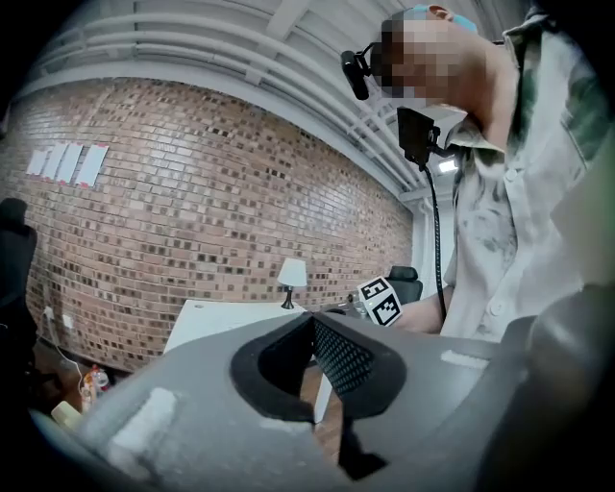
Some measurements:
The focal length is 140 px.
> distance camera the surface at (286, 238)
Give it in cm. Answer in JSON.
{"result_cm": 110.8}
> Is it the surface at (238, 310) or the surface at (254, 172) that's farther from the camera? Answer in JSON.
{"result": "surface at (254, 172)"}
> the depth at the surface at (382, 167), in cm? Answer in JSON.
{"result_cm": 192.2}
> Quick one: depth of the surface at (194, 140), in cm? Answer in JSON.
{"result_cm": 70.3}
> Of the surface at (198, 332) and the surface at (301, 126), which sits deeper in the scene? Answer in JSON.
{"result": "surface at (301, 126)"}
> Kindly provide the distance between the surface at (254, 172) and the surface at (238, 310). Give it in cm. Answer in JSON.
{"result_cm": 94.5}
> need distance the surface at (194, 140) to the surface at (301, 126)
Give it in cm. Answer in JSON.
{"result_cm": 93.7}
